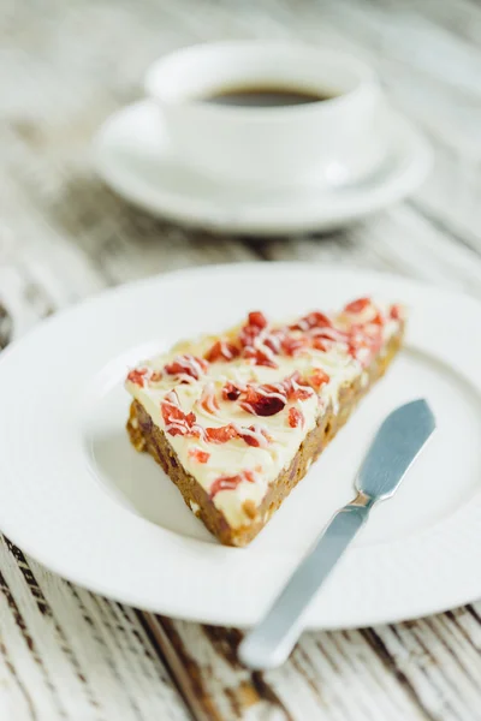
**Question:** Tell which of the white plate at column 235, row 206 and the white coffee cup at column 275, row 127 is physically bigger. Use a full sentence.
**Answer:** Measured along its longest side, the larger of the white coffee cup at column 275, row 127 and the white plate at column 235, row 206 is the white plate.

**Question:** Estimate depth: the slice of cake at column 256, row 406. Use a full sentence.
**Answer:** The slice of cake at column 256, row 406 appears at a camera distance of 477 mm.

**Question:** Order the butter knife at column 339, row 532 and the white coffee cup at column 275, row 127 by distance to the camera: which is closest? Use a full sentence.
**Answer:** Of the two, the butter knife at column 339, row 532 and the white coffee cup at column 275, row 127, the one nearest the camera is the butter knife.

